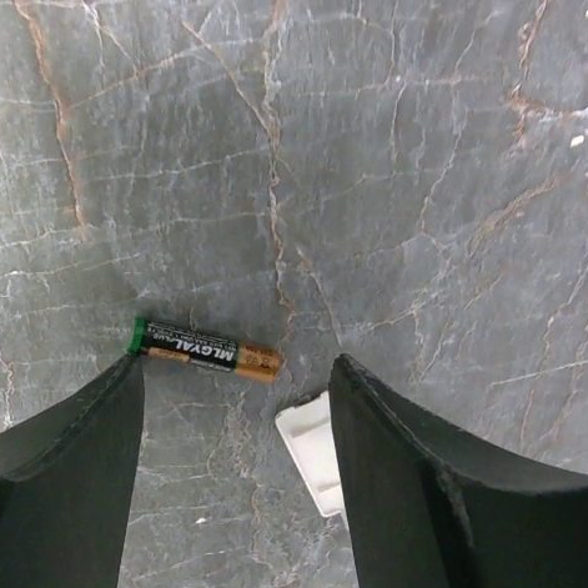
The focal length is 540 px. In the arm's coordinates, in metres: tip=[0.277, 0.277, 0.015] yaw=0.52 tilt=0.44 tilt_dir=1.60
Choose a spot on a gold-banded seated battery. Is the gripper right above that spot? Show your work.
Gold-banded seated battery: at (161, 340)
Spot straight below the gripper: (234, 357)
Offset right in the picture: about -0.020 m
Offset up in the picture: about 0.007 m
Picture right, in the arm's axes = (cos(yaw), sin(yaw)) = (cos(0.52), sin(0.52)) = (0.868, 0.497)
Picture up, in the arm's axes = (-sin(yaw), cos(yaw)) = (-0.497, 0.868)
Move = offset right * picture right + offset up * picture up = -0.020 * (0.868, 0.497) + 0.007 * (-0.497, 0.868) = (-0.021, -0.004) m
Target = tip + move = (0.277, 0.277) + (-0.021, -0.004) = (0.256, 0.273) m
Length of the move = sqrt((-0.021)^2 + (-0.004)^2) = 0.021 m
Lined up (within 0.02 m)? 0.021 >= 0.02, so no
